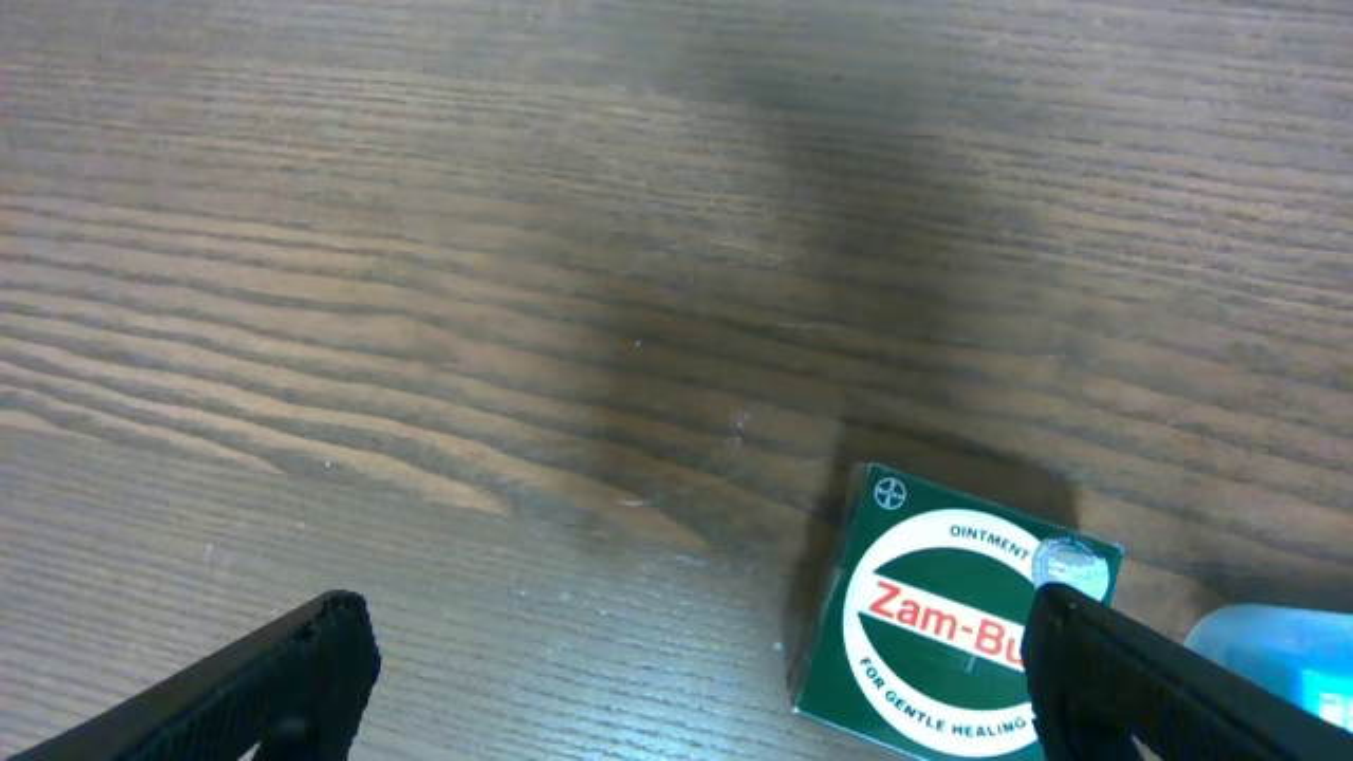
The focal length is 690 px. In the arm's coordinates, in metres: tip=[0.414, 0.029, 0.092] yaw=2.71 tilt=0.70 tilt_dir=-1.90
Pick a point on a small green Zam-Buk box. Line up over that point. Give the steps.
Small green Zam-Buk box: pixel (914, 669)
Going straight down, the gripper lands at: (707, 587)
Offset right in the picture ≈ 0.050 m
Offset up in the picture ≈ -0.016 m
Picture right, in the arm's axes = (cos(yaw), sin(yaw)) = (cos(2.71), sin(2.71)) = (-0.908, 0.418)
Picture up, in the arm's axes = (-sin(yaw), cos(yaw)) = (-0.418, -0.908)
Move = offset right · picture right + offset up · picture up = 0.050 · (-0.908, 0.418) + (-0.016) · (-0.418, -0.908) = (-0.039, 0.035) m
Target = tip + move = (0.414, 0.029) + (-0.039, 0.035) = (0.375, 0.064) m
Length of the move = √((-0.039)² + 0.035²) = 0.052 m
Lined up already (within 0.02 m)? 0.052 ≥ 0.02, so no
